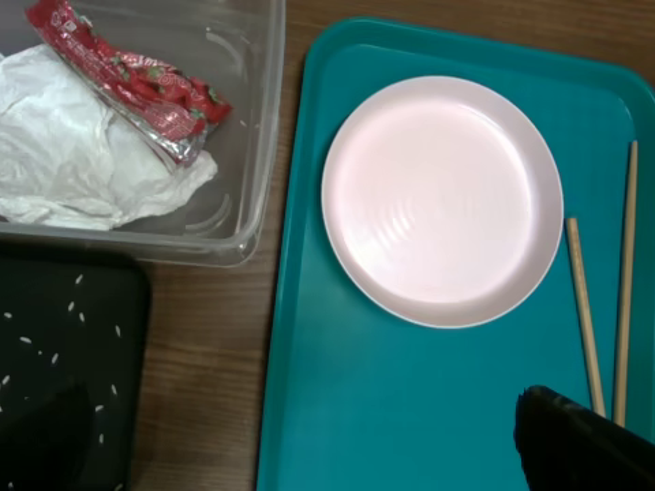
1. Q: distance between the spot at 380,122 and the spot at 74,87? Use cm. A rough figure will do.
21
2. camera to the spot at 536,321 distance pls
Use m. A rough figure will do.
0.36
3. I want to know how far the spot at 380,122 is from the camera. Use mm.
337
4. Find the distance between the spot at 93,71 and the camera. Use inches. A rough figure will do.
11
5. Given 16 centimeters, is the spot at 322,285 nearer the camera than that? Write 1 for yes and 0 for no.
0
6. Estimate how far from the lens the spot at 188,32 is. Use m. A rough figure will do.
0.32
